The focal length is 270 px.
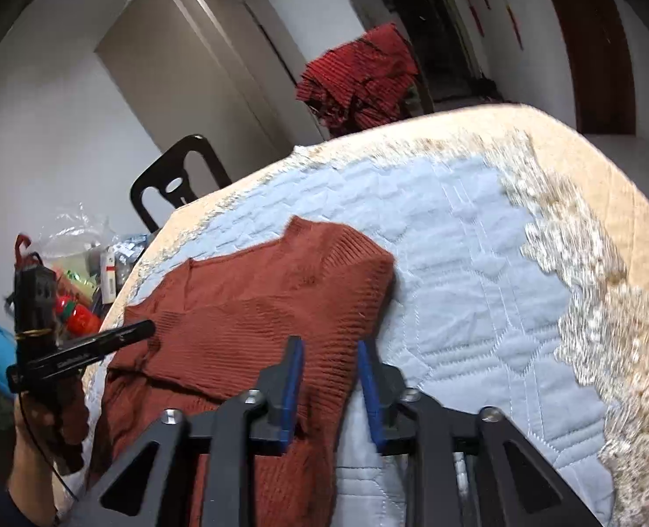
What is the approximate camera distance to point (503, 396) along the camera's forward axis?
90 mm

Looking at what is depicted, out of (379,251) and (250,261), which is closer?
(379,251)

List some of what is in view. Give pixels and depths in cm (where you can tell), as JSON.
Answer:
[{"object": "sweater", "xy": [251, 316], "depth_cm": 18.2}, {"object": "lace fringe", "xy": [593, 290]}]

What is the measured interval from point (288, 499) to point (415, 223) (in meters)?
0.194

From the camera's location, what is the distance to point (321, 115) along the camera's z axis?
86.1cm

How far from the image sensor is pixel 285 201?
0.326 m

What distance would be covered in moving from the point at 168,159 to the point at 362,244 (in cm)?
78.0

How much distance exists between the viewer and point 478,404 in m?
0.094

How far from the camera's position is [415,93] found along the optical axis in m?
0.775

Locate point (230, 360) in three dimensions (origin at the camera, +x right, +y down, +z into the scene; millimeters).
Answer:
(-62, 63, 162)

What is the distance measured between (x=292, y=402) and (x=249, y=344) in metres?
0.095

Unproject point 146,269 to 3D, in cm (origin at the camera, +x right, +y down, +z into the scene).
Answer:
(-34.1, 0.7, 43.8)

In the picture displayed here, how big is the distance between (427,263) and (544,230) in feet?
0.283

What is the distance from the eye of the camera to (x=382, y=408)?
7.1 centimetres

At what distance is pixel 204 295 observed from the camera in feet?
0.827

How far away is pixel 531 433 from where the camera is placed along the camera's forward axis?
0.071 metres

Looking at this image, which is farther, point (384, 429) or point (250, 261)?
point (250, 261)

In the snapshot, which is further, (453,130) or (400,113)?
(400,113)
